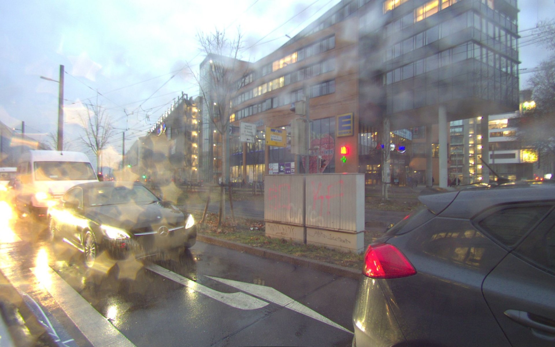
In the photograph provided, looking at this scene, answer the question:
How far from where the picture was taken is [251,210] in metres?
15.7

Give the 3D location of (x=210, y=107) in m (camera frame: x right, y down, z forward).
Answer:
(-1.70, -1.72, 7.88)

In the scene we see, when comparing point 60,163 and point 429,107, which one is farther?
point 429,107

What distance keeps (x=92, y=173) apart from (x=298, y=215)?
8607mm

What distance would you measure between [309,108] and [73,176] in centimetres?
912

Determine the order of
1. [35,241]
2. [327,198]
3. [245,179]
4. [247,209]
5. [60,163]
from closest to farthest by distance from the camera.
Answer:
[327,198] → [35,241] → [60,163] → [247,209] → [245,179]

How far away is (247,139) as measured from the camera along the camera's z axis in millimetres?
30608

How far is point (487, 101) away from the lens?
31200 millimetres

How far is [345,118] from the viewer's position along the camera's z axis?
3946cm

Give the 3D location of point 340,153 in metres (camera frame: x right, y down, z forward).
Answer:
(9.35, -2.61, 40.24)

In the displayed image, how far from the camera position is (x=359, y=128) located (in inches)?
1686

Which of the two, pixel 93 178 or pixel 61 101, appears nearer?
pixel 93 178

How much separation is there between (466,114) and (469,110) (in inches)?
112

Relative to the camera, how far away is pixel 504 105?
3351cm

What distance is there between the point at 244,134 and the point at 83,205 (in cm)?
2533

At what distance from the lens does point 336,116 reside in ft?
133

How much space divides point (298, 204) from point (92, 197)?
14.7 ft

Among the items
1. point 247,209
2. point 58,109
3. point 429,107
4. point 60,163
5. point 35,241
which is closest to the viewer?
point 35,241

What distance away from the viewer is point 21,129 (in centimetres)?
4217

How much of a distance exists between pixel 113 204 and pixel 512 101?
36.5 meters

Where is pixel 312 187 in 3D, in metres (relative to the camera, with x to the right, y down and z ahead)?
(0.80, 0.30, 5.87)

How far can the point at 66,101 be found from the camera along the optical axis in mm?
21680

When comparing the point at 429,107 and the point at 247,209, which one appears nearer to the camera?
the point at 247,209
